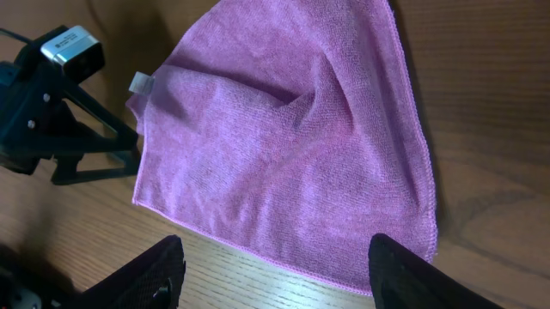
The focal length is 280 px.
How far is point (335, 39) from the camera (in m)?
0.193
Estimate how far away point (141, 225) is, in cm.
29.7
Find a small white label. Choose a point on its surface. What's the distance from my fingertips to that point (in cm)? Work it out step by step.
Where the fingertips would meet: pixel (271, 255), depth: about 9.5 cm
Small white label: pixel (139, 82), depth: about 26.8 cm
Ahead = object depth - fingertip depth = 26.8 - 9.5 = 17.3 cm
Right of the fingertips: about -12.8 cm
Down from the fingertips: about -10.3 cm
Distance = sqrt(ahead^2 + right^2 + down^2) = sqrt(17.3^2 + (-12.8)^2 + (-10.3)^2) = 23.9 cm
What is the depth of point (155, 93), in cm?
26.4
